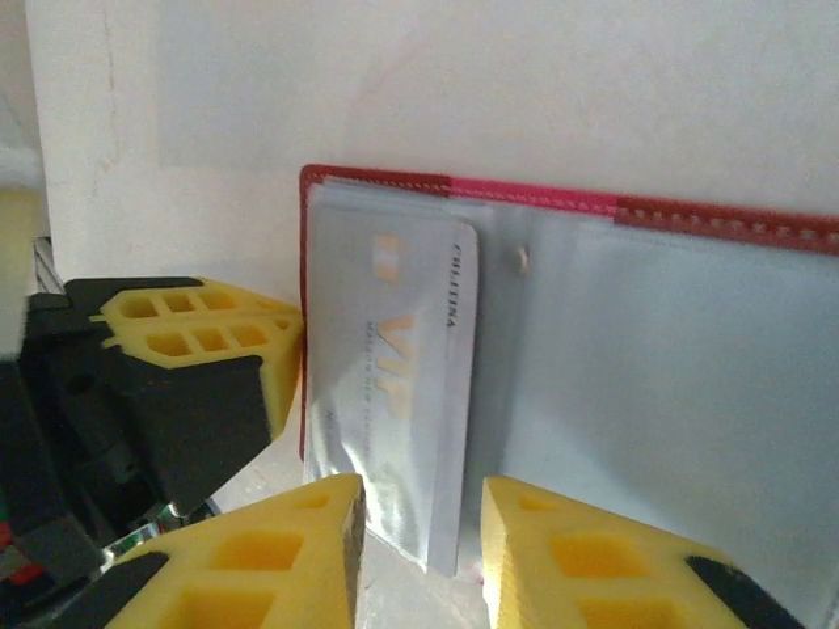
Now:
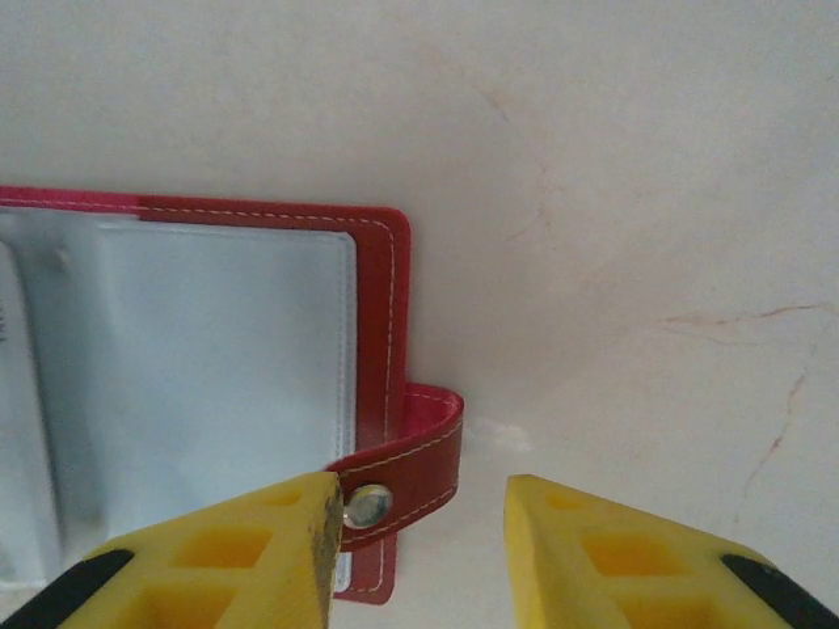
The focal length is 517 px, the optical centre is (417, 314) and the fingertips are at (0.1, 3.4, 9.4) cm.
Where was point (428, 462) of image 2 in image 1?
out of view
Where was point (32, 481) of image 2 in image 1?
[445, 462]
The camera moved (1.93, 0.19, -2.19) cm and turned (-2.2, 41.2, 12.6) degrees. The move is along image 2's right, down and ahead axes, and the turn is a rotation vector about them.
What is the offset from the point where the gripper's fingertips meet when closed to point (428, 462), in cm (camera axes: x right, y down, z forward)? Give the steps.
In image 1: out of view, so can't triangulate
Depth ≈ 10.9 cm
Right of the camera = (x - centre x) * depth / focal length = (428 - 417) * 10.9 / 517 = 0.2 cm
Down from the camera = (y - centre y) * depth / focal length = (462 - 314) * 10.9 / 517 = 3.1 cm
Offset = (right, down, depth) - fingertips = (0.2, 3.1, 10.9) - (0.1, 3.4, 9.4) = (0.1, -0.3, 1.5) cm
Between the fingers? maybe
